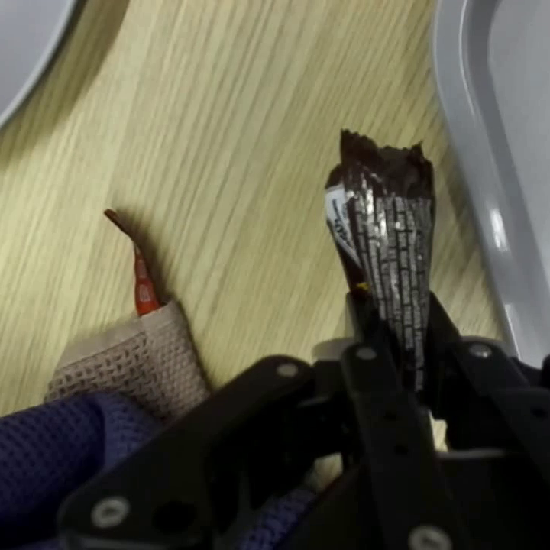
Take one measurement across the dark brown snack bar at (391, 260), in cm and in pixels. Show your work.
Real span ≈ 2.4 cm
Edges: (340, 258), (430, 263)
Apparent span = √((430 - 340)² + (263 - 258)²) = 90 px
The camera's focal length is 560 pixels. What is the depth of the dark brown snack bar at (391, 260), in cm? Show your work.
Distance from the camera = focal length × real span / apparent span = 560 × 2.4 / 90 = 14.9 cm
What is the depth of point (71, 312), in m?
0.229
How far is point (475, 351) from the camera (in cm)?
12.9
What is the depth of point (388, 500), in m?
0.077
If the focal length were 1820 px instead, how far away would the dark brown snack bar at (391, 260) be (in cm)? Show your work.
Distance from the camera = focal length × real span / apparent span = 1820 × 2.4 / 90 = 48.5 cm
